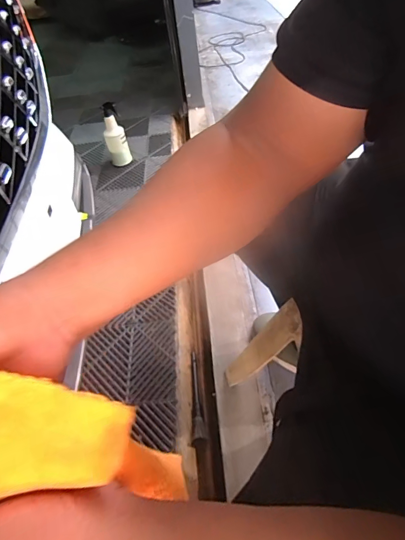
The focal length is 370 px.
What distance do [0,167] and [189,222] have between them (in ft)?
1.01

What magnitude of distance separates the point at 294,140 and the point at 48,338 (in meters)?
0.25

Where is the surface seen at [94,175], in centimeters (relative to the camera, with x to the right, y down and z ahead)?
(-46.0, -42.5, 150.3)

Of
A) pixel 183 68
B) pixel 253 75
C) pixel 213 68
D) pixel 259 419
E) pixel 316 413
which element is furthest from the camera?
pixel 213 68

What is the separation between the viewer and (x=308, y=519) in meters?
0.28

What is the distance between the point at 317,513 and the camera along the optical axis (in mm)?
289

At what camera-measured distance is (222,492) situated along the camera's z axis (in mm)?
900

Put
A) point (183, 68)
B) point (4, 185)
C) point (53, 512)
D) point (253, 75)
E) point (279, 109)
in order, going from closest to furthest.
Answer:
1. point (53, 512)
2. point (279, 109)
3. point (4, 185)
4. point (183, 68)
5. point (253, 75)

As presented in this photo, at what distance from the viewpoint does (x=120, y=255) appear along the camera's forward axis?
0.30 meters

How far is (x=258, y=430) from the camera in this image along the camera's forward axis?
901 mm

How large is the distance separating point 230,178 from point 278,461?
255mm

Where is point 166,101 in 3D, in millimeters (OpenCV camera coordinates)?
(-215, -1007, 1947)

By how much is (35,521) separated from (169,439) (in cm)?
71.1

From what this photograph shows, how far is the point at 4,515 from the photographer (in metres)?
0.25

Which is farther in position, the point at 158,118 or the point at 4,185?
the point at 158,118

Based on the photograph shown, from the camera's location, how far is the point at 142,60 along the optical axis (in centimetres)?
237.1

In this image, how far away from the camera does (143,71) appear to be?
2.27 m

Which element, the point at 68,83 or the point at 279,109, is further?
the point at 68,83

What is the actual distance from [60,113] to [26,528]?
2.10 meters

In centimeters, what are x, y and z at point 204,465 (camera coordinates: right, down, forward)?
(0.4, 37.7, 92.1)

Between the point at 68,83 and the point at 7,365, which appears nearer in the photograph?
the point at 7,365

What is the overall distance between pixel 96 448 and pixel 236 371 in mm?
660

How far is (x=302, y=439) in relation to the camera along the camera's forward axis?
37.5 centimetres
